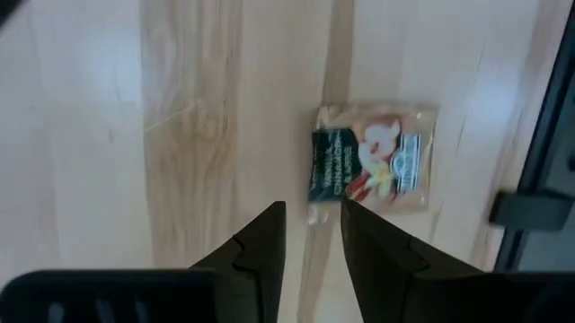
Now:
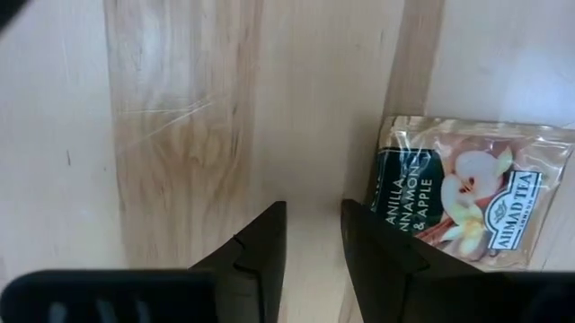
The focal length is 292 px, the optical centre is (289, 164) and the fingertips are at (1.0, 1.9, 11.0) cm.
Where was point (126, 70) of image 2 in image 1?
[153, 75]
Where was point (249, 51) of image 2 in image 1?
[234, 64]
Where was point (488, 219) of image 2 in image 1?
[392, 169]
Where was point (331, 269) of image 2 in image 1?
[295, 218]
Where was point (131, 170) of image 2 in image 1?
[154, 145]
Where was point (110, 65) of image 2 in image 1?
[143, 73]
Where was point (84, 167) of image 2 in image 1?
[121, 142]
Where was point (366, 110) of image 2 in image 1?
[303, 105]
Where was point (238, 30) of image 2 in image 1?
[226, 49]
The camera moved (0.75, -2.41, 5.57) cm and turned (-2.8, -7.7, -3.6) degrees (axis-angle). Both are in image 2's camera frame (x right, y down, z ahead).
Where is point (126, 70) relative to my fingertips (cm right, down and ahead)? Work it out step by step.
In image 1: (153, 75)
Lens distortion: small
Without the rotation = (153, 75) rotated by (2.8, 7.7, 3.6) degrees = (202, 57)
Disparity in x = 202 − 126 = 76 px
Pixels from centre = 202 − 289 = -87 px
Depth = (focal length × move right − pixels from centre × move ahead) / disparity = (292 × 0.75 − (-87) × 5.57) / 76 = (219 − (-484.59)) / 76 = 703.59 / 76 = 9.3 cm
Right of the camera = (x − centre x) × depth / focal length = (126 − 289) × 9.3 / 292 = -5.2 cm
Down from the camera = (y − centre y) × depth / focal length = (70 − 164) × 9.3 / 292 = -3.0 cm
Offset = (right, down, depth) − fingertips = (-5.2, -3.0, 9.3) − (1.0, 1.9, 11.0) = (-6.2, -4.9, -1.7) cm
If I closed now, would that point be between the fingertips? no
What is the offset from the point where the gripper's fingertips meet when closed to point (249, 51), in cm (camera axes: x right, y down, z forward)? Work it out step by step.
In image 1: (234, 64)
Lens distortion: small
Without the rotation = (234, 64) rotated by (2.8, 7.7, 3.6) degrees = (280, 47)
Disparity in x = 280 − 249 = 31 px
Pixels from centre = 280 − 289 = -9 px
Depth = (focal length × move right − pixels from centre × move ahead) / disparity = (292 × 0.75 − (-9) × 5.57) / 31 = (219 − (-50.13)) / 31 = 269.13 / 31 = 8.7 cm
Right of the camera = (x − centre x) × depth / focal length = (249 − 289) × 8.7 / 292 = -1.2 cm
Down from the camera = (y − centre y) × depth / focal length = (51 − 164) × 8.7 / 292 = -3.4 cm
Offset = (right, down, depth) − fingertips = (-1.2, -3.4, 8.7) − (1.0, 1.9, 11.0) = (-2.2, -5.3, -2.3) cm
If I closed now, would that point be between the fingertips? no
